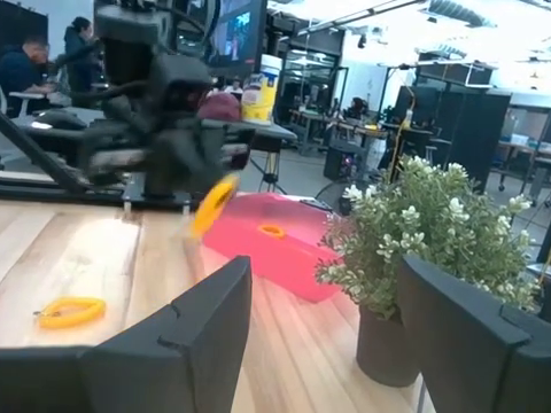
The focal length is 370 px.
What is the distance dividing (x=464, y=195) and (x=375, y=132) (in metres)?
4.82

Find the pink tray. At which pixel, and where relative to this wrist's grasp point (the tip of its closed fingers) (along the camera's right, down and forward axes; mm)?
(272, 258), offset (-19, 54, 415)

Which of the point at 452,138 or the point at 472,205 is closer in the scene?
the point at 472,205

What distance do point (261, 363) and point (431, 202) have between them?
220 millimetres

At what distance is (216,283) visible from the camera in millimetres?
84

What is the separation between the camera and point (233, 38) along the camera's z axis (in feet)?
3.76

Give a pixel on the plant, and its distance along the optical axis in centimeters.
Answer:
(428,248), 26.9 centimeters

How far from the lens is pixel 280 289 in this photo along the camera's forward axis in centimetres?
51.2

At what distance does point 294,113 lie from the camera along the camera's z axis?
5.66 m

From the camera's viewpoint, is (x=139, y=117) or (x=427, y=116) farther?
(x=427, y=116)

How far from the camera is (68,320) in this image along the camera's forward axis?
1.228ft

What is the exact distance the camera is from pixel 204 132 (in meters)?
0.36

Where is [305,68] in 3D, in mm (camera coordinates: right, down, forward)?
(460, -2051, 5515)

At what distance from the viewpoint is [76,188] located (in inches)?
27.20

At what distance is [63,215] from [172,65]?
0.41 m

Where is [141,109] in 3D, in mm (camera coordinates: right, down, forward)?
(-129, -94, 367)

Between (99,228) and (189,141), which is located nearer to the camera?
(189,141)

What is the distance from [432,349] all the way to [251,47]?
3.530 feet

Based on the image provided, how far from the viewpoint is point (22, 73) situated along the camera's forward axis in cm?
335.5
